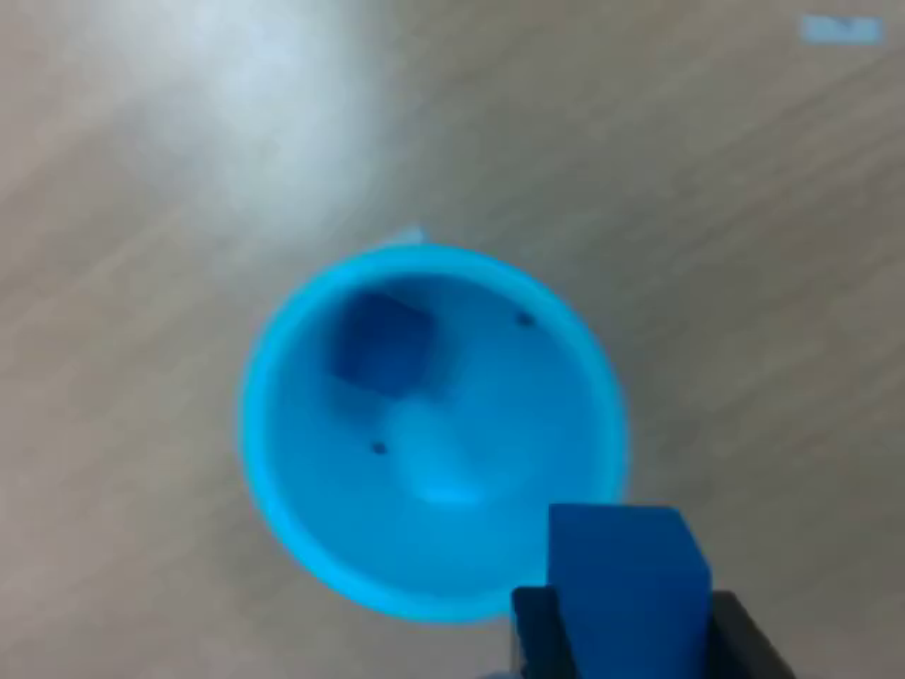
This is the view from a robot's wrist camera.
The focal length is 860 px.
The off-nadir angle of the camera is 10°.
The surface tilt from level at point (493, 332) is 5°.
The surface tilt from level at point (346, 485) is 84°.
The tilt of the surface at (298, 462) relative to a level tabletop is 86°.
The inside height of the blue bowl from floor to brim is 0.070 m.
